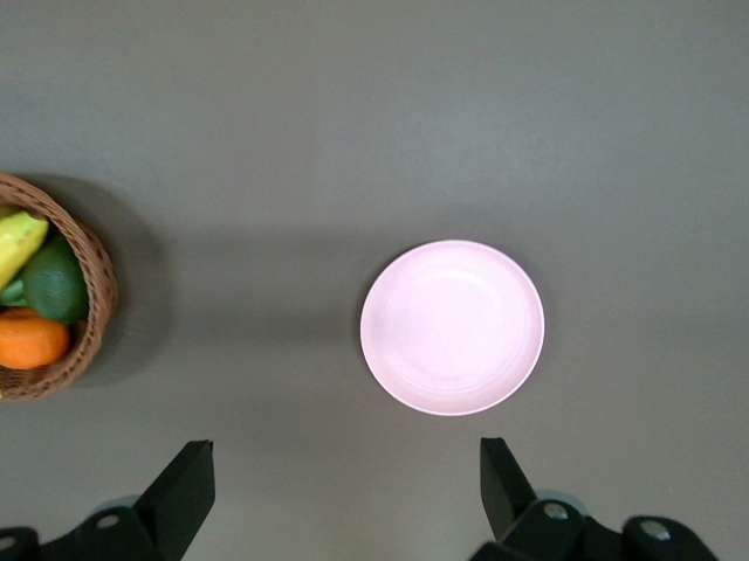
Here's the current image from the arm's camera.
The banana at (21, 230) lies roughly 42.9 cm from the fingertips.
The approach depth from the fingertips to the pink plate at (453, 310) is about 33.7 cm.
In this image, the pink plate sits on the gripper's right.
